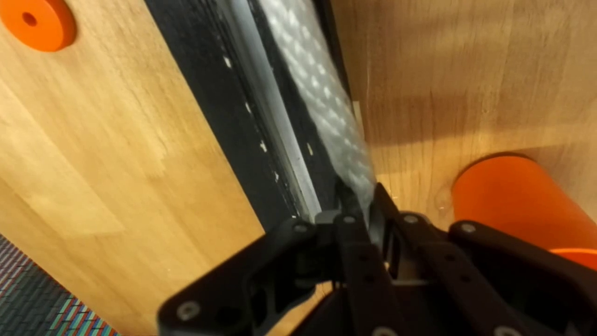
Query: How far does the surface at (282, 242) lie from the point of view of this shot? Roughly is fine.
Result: 112 mm
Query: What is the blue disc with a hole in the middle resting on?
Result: The disc is orange; it's on wood.
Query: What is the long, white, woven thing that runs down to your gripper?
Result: A braided rope or cord
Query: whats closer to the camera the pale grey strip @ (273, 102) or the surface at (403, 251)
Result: the surface at (403, 251)
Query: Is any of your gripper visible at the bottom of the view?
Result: Yes, black gripper parts with screws are visible there.
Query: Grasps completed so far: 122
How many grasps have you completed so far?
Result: 122 grasps
